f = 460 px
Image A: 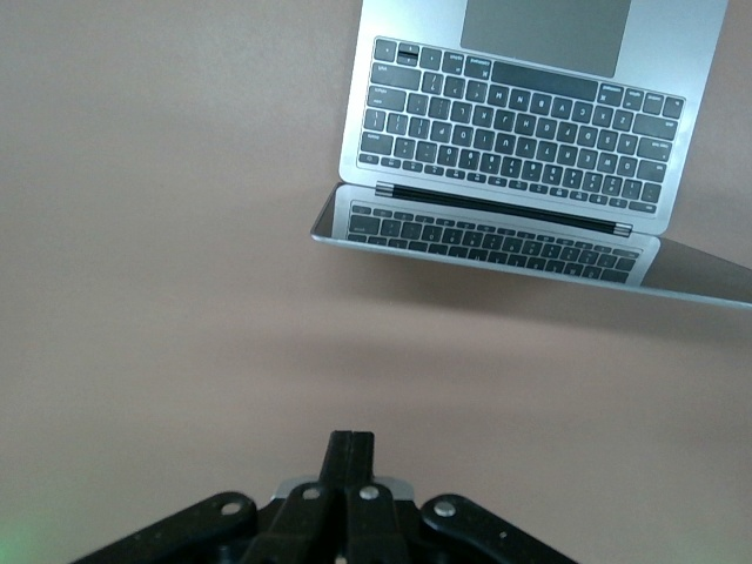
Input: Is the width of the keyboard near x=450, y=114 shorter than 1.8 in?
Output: no
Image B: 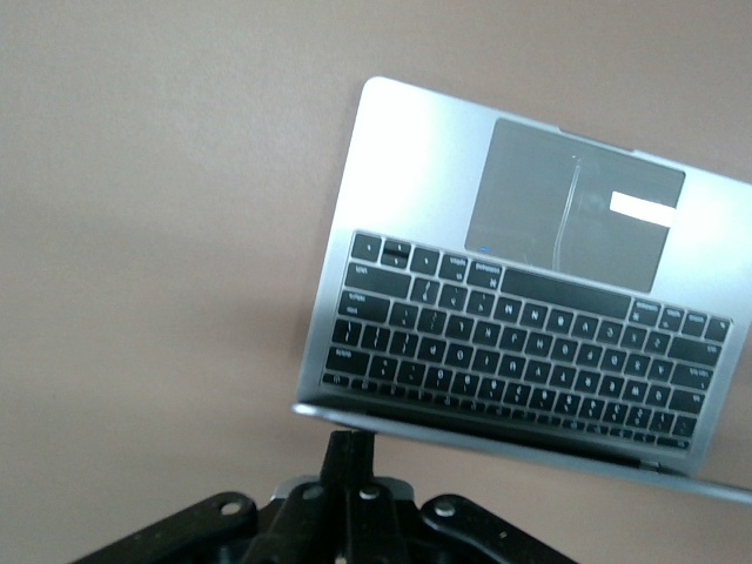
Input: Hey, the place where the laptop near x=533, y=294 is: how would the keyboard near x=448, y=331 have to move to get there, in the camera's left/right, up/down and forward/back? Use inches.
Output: 2 in to the right; 1 in up; 0 in forward
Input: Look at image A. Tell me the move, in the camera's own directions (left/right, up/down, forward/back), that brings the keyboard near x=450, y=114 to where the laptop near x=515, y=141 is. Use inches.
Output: 2 in to the right; 1 in down; 0 in forward
